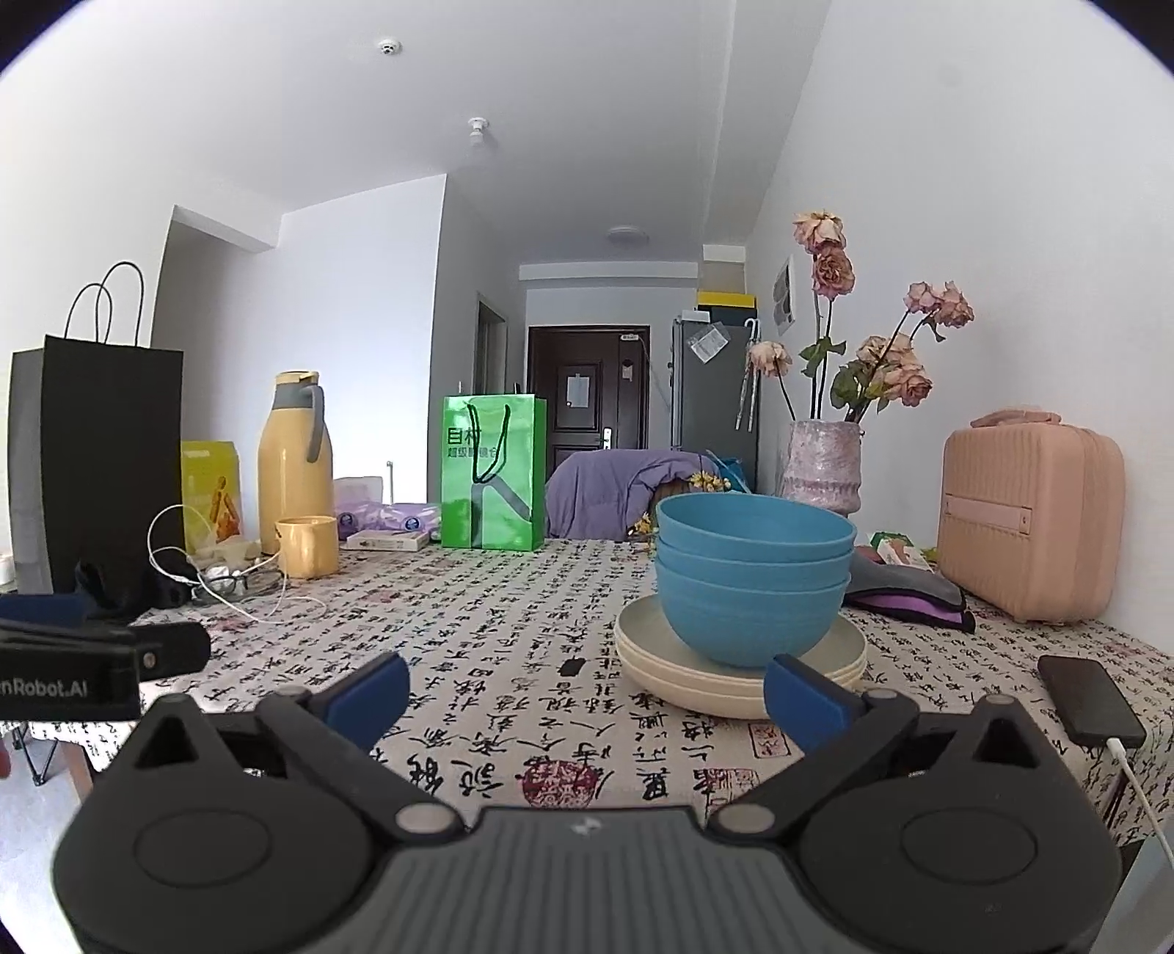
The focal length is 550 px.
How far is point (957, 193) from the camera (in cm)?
74.9
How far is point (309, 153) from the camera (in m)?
2.337
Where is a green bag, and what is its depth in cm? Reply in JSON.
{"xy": [495, 435], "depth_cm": 91.8}
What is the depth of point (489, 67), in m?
1.805
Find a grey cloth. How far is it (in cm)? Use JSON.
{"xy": [596, 492], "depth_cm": 157.0}
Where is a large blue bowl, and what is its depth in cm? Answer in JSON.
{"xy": [760, 521], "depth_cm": 44.5}
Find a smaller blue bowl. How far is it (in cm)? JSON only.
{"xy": [817, 574], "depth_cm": 32.0}
